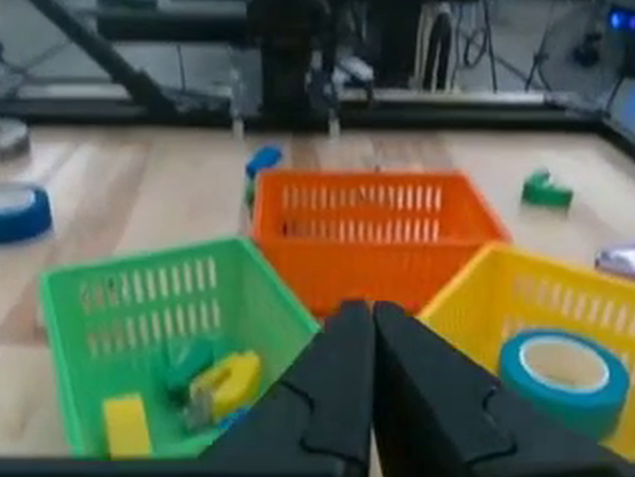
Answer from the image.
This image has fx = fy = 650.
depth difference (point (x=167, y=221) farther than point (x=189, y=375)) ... 19 centimetres
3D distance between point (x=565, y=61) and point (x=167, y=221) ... 330 centimetres
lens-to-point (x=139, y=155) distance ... 65 centimetres
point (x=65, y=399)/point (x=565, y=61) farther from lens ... point (x=565, y=61)
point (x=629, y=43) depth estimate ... 351 centimetres
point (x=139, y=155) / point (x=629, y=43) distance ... 355 centimetres
